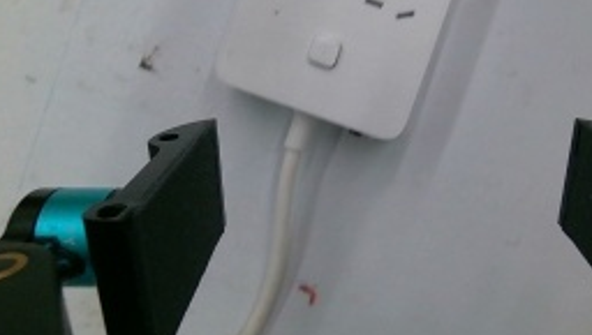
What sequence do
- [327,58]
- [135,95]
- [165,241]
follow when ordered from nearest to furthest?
[165,241], [327,58], [135,95]

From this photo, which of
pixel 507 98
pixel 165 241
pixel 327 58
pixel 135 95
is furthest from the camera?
pixel 135 95

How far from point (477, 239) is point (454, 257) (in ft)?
0.048

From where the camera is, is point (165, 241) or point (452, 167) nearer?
point (165, 241)

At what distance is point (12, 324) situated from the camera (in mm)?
60

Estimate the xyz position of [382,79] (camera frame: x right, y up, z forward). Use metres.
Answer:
(0.037, 0.038, 0.211)

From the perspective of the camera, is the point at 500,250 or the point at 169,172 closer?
the point at 169,172

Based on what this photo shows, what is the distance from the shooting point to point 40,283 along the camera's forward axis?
0.218ft

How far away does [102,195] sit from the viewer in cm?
8.7

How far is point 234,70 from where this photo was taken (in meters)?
0.217

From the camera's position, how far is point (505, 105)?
0.233 m

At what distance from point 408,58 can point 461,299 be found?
12.1 cm

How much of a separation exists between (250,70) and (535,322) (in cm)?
18.2

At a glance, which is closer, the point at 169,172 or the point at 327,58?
the point at 169,172

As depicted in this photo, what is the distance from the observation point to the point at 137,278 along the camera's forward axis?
77 millimetres

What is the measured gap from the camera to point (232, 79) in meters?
0.218

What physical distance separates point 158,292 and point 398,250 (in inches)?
7.05

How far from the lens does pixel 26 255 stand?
0.072 meters

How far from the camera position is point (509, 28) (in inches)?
9.06

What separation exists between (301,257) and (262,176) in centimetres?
4.4

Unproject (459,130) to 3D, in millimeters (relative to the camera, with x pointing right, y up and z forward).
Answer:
(79, 18, 237)

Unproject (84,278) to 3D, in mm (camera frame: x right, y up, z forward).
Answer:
(-33, -17, 83)

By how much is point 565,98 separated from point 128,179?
0.217 metres
